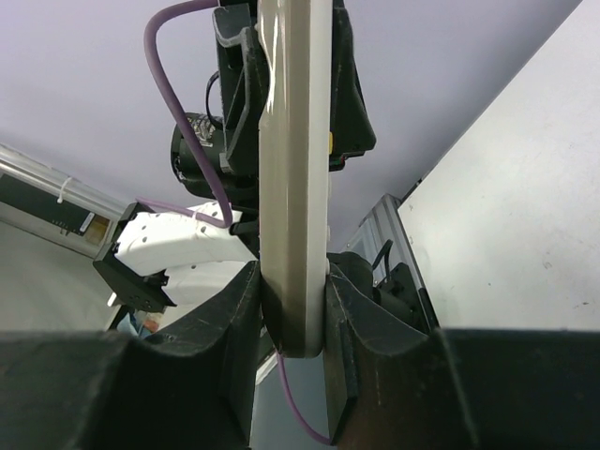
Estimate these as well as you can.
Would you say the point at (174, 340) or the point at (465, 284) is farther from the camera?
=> the point at (465, 284)
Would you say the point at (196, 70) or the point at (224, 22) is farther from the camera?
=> the point at (196, 70)
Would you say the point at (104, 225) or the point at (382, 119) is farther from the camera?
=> the point at (104, 225)
